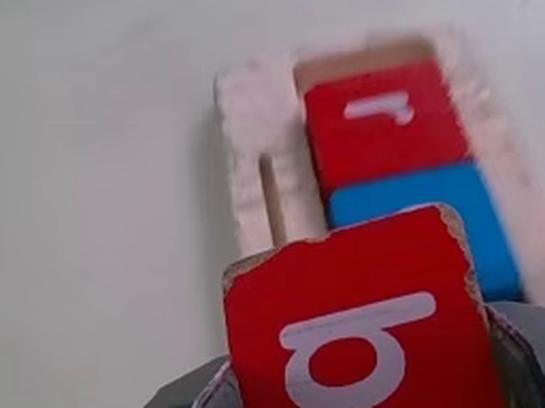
Q1. How far into the scene is the spot at pixel (531,398), counting from the camera? [cm]
A1. approximately 7.5 cm

Q2. Camera-to-spot at pixel (316,268) range? [cm]
A2. approximately 10.4 cm

Q3. what is distance of the spot at pixel (382,268) to the camera
[cm]
A3. approximately 10.2 cm

Q4. Work out how far the spot at pixel (156,179) is from the camera's viewpoint. [cm]
A4. approximately 19.8 cm

Q5. So is the spot at pixel (239,90) further from the camera than 50 cm, would you say? Write 1 for yes and 0 for no.
A5. 0

Q6. Is the spot at pixel (531,66) located more distant from the camera compared to the spot at pixel (422,158)? Write 1 for yes and 0 for no.
A6. 1

